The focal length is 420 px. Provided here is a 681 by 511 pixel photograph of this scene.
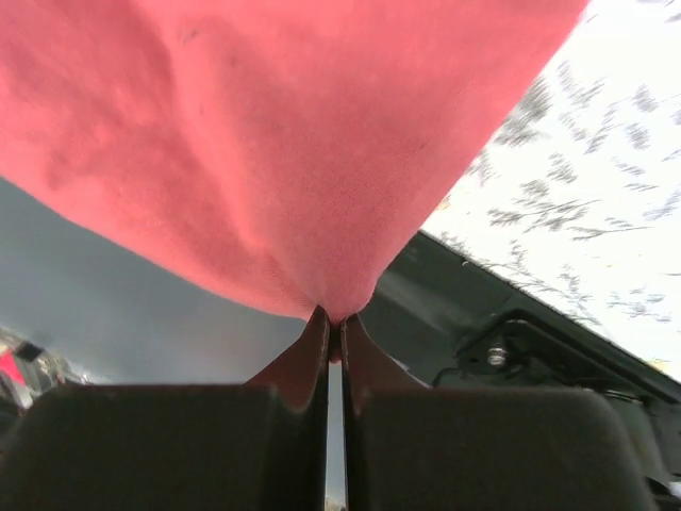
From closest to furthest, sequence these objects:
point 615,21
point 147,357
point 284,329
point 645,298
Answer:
point 615,21
point 645,298
point 284,329
point 147,357

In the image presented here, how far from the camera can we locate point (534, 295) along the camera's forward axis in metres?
0.253

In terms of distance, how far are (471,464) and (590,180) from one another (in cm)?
20.8

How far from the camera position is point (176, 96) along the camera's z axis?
0.626ft

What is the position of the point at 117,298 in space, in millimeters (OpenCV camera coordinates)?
(-226, 39, 421)

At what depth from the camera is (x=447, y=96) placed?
0.587ft

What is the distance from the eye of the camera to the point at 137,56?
0.190 meters

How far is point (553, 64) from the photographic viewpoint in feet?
0.566

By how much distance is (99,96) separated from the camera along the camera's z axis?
19.7 centimetres

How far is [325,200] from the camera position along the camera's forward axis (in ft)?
0.590

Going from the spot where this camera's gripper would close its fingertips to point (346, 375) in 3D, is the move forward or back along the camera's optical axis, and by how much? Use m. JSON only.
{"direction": "back", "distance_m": 0.064}

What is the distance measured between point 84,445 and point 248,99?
0.577 ft

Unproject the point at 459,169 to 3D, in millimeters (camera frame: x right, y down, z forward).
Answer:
(57, -44, 202)

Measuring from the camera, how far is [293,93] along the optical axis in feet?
0.598

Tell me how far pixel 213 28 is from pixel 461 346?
0.250 m

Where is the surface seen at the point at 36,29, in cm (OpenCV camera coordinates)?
(-13.8, -10.5, 18.8)

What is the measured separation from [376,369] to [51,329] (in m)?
0.584

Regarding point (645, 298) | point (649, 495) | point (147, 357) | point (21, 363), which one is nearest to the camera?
point (649, 495)

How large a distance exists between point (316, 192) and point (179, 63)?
86mm

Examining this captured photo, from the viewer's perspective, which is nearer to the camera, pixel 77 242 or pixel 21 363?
pixel 77 242

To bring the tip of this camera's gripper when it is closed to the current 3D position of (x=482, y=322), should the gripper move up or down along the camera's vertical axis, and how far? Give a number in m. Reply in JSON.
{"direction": "down", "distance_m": 0.023}

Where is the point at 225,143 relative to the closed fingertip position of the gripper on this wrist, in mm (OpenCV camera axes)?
(-51, -72, 39)

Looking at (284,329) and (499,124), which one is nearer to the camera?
(499,124)

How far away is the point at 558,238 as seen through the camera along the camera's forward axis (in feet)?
0.734

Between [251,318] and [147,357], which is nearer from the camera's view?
[251,318]

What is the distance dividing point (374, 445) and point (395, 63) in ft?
0.566

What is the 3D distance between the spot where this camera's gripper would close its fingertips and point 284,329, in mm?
221
